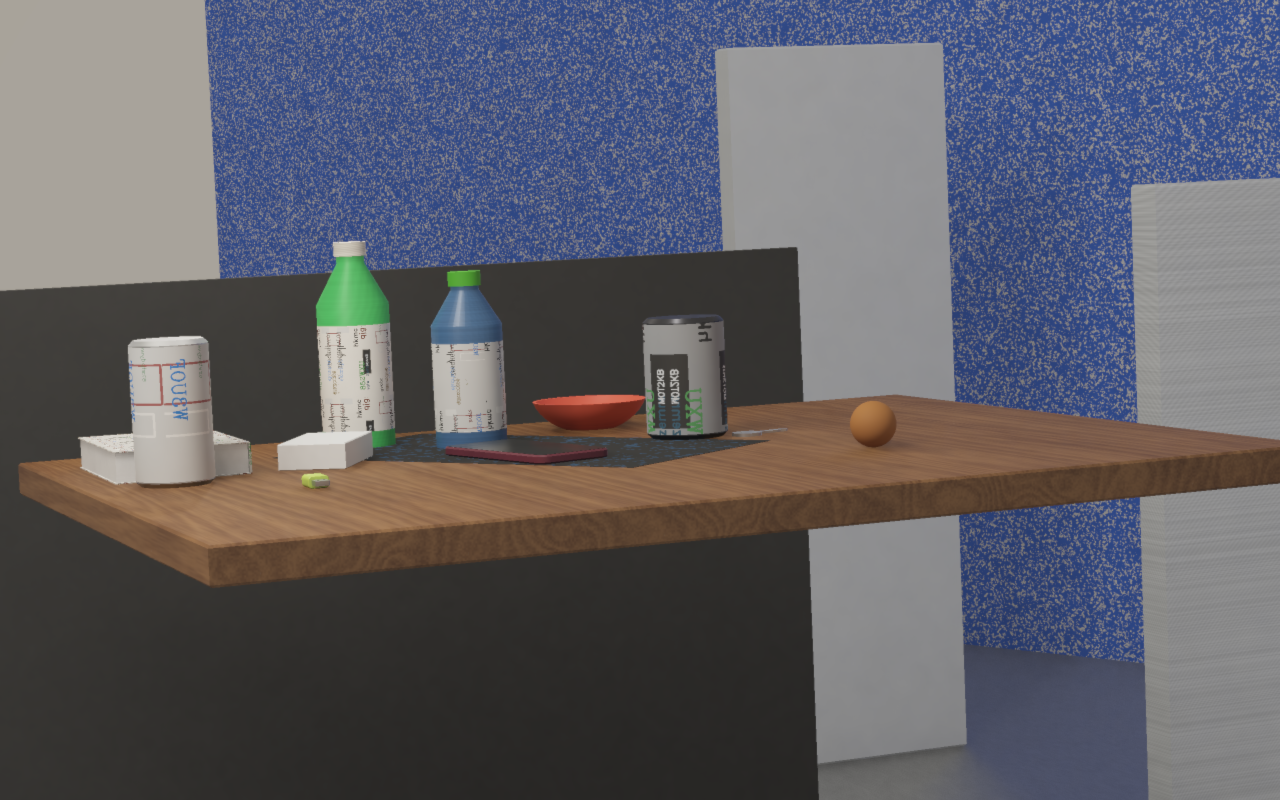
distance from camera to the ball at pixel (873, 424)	2.4 metres
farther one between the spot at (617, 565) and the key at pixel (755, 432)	The spot at (617, 565)
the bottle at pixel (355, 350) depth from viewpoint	2.6 metres
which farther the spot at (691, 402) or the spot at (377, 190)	The spot at (377, 190)
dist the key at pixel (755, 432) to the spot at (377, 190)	4.9 metres
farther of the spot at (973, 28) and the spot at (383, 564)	The spot at (973, 28)
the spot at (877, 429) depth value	2.4 metres
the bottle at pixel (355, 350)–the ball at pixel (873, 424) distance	0.5 metres
